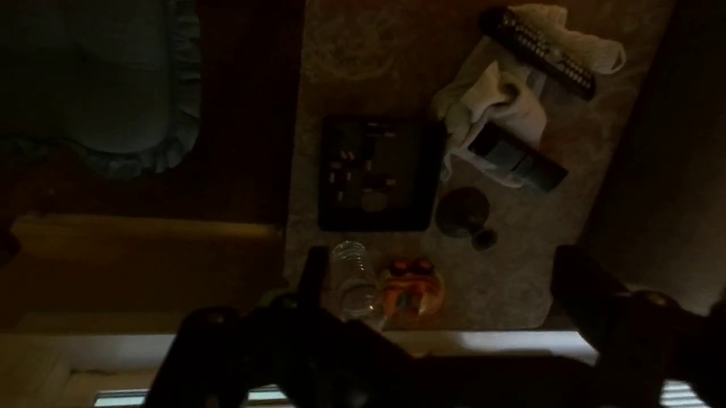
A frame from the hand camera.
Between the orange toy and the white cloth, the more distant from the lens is the orange toy.
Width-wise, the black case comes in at 50mm.
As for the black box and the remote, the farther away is the black box.
